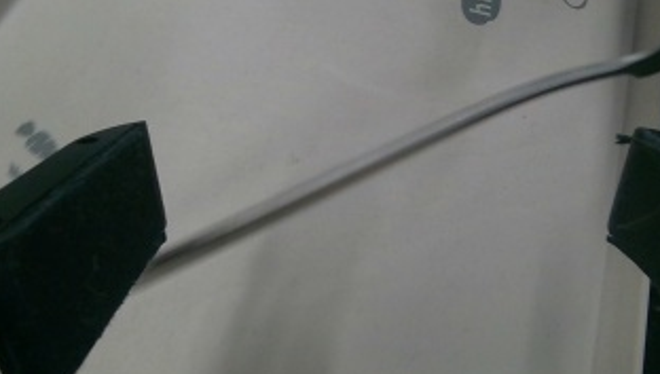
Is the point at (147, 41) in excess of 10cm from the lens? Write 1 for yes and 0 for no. 1
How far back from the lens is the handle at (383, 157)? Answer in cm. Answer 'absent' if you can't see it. 17.6cm
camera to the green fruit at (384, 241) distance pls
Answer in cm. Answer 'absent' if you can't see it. absent
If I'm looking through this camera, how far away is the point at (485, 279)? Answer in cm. 16.2cm
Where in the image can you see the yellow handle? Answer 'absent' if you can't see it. absent
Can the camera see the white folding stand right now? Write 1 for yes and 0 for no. 0
